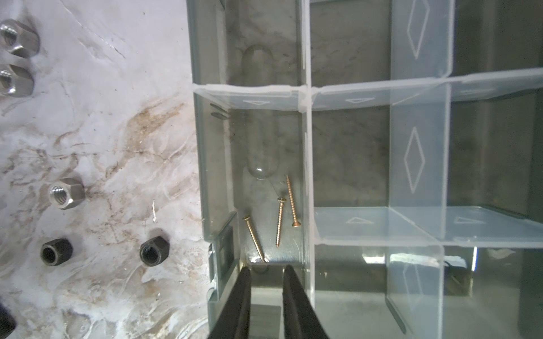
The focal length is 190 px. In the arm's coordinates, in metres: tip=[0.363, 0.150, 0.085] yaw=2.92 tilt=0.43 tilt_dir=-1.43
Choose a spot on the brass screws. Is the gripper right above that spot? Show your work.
Brass screws: at (280, 221)
Going straight down, the gripper lands at: (278, 227)
Gap right in the image ≈ 0.001 m
Gap up in the image ≈ 0.004 m
Image right, in the arm's axes = (cos(yaw), sin(yaw)) = (cos(2.92), sin(2.92)) = (-0.976, 0.220)
Image up, in the arm's axes = (-sin(yaw), cos(yaw)) = (-0.220, -0.976)
Move = gap right × image right + gap up × image up = 0.001 × (-0.976, 0.220) + 0.004 × (-0.220, -0.976) = (-0.002, -0.004) m
Target = tip + move = (0.363, 0.150) + (-0.002, -0.004) = (0.361, 0.146) m
Length of the move = √((-0.002)² + (-0.004)²) = 0.004 m
Lined up (within 0.02 m)? 0.004 < 0.02, so yes
